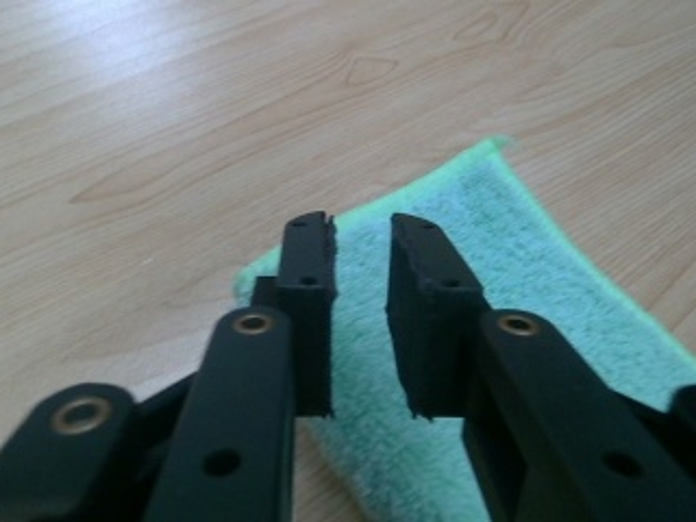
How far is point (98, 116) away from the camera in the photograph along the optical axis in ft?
0.61

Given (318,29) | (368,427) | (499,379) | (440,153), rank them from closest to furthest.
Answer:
(499,379) < (368,427) < (440,153) < (318,29)

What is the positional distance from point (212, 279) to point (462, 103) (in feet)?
0.46

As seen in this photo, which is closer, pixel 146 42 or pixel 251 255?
pixel 251 255

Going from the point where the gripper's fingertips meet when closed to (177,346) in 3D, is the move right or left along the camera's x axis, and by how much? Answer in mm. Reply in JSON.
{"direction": "left", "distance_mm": 60}

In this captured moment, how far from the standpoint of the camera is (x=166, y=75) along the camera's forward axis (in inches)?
7.99

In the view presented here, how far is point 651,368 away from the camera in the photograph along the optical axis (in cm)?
16.2

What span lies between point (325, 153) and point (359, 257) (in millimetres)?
53

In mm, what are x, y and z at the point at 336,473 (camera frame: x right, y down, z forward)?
(-4, 63, 139)

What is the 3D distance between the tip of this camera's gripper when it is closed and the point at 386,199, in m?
0.08

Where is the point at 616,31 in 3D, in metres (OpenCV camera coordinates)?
(0.149, -0.128, 0.267)

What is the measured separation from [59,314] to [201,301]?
4.5cm

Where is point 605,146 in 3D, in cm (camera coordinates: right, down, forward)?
(11.8, -5.3, 22.1)

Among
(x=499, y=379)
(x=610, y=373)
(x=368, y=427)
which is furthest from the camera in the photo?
(x=610, y=373)

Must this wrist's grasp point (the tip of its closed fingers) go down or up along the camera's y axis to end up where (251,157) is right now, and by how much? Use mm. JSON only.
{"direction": "up", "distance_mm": 44}

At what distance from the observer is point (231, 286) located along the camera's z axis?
162 mm

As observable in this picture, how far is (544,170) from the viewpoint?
209mm

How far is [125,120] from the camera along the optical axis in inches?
7.40

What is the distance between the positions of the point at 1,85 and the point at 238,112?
0.10 meters

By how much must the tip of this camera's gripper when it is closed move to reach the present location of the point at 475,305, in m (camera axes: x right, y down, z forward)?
(0.015, 0.005, -0.037)

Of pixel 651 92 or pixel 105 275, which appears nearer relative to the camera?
pixel 105 275

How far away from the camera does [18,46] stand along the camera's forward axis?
0.649 ft

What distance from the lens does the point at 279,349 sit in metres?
0.07

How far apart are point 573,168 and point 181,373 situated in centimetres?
18.2

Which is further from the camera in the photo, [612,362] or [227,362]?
[612,362]

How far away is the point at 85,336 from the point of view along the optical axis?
0.479 ft

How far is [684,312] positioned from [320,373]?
0.17 m
